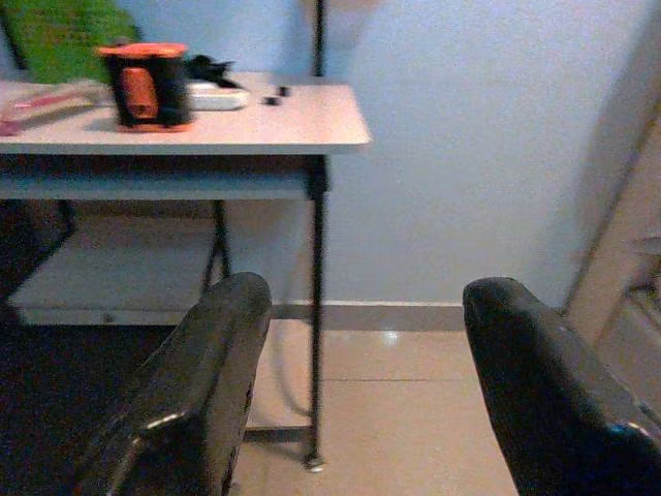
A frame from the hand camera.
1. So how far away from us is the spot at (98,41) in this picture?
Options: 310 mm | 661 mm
661 mm
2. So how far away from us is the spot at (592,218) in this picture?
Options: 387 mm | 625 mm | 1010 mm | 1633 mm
1010 mm
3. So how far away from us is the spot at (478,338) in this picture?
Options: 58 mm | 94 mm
94 mm
